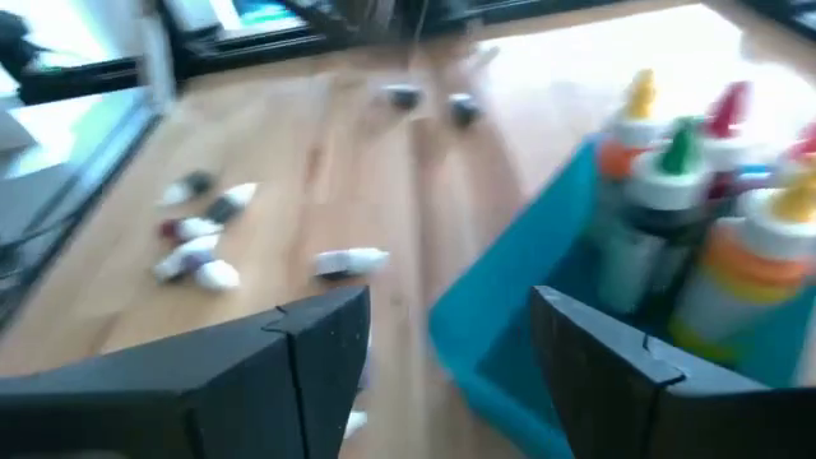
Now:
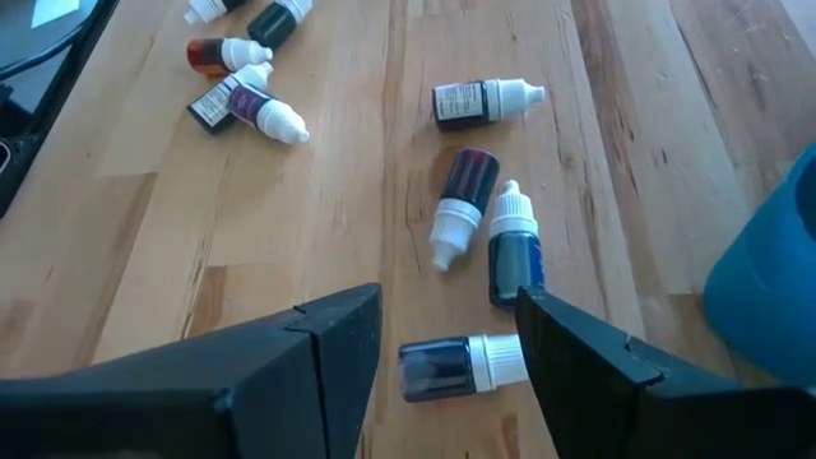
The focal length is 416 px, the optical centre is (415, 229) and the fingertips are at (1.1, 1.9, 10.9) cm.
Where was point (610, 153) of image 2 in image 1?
[422, 296]
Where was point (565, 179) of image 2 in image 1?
[392, 312]
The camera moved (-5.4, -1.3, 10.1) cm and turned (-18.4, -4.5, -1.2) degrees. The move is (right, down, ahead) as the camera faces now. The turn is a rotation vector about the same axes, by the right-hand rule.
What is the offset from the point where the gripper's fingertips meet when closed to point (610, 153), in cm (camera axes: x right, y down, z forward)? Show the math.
Match in image 1: (422, 296)
Lens distortion: small
Without the rotation = (422, 296) rotated by (18.4, 4.5, 1.2) degrees = (455, 162)
Parallax in x = 455 - 610 = -155 px
Pixels from centre = 455 - 415 = 40 px
Depth = (focal length × move right - pixels from centre × move ahead) / parallax = (416 × (-5.4) - 40 × 10.1) / (-155) = (-2246.4 - 404) / (-155) = -2650.4 / (-155) = 17.1 cm
Right of the camera = (x - centre x) × depth / focal length = (610 - 415) × 17.1 / 416 = 8.0 cm
Down from the camera = (y - centre y) × depth / focal length = (153 - 229) × 17.1 / 416 = -3.1 cm
From the fingertips = (right, down, depth) - fingertips = (8.0, -3.1, 17.1) - (1.1, 1.9, 10.9) = (6.9, -5.0, 6.2) cm
Between the fingers? no
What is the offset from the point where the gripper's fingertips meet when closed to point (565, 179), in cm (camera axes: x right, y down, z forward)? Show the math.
Match in image 1: (392, 312)
Lens distortion: small
Without the rotation = (392, 312) rotated by (18.4, 4.5, 1.2) degrees = (425, 177)
Parallax in x = 425 - 565 = -140 px
Pixels from centre = 425 - 415 = 10 px
Depth = (focal length × move right - pixels from centre × move ahead) / parallax = (416 × (-5.4) - 10 × 10.1) / (-140) = (-2246.4 - 101) / (-140) = -2347.4 / (-140) = 16.8 cm
Right of the camera = (x - centre x) × depth / focal length = (565 - 415) × 16.8 / 416 = 6.1 cm
Down from the camera = (y - centre y) × depth / focal length = (179 - 229) × 16.8 / 416 = -2.0 cm
From the fingertips = (right, down, depth) - fingertips = (6.1, -2.0, 16.8) - (1.1, 1.9, 10.9) = (5.0, -3.9, 5.9) cm
Between the fingers? no
